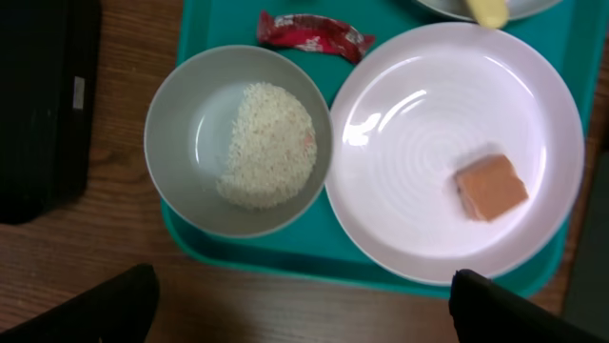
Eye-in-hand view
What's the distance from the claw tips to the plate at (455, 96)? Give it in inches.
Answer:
8.0 in.
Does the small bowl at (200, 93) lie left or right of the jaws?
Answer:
Left.
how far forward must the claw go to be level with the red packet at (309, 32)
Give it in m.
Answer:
0.179 m.
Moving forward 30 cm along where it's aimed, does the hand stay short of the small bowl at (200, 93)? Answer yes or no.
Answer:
No.
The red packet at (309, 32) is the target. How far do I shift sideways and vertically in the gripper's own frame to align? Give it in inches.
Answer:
0.1 in to the right / 2.5 in up.
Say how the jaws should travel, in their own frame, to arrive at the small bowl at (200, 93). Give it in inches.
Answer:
2.9 in to the left / 1.0 in up / 5.9 in forward.
